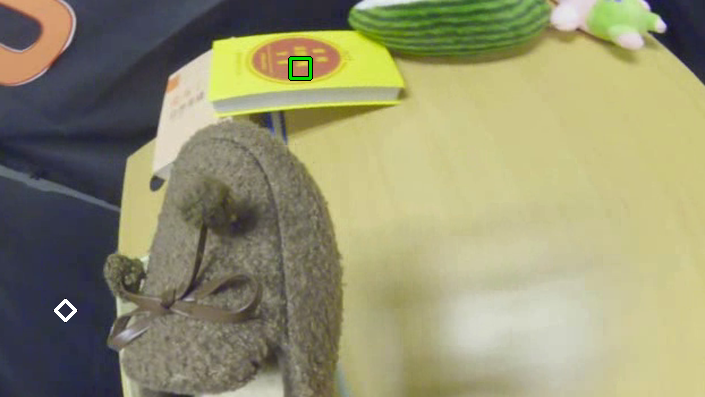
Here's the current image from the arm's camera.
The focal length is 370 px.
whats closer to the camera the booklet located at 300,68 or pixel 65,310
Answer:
booklet located at 300,68
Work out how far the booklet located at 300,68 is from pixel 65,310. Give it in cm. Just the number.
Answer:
93.4
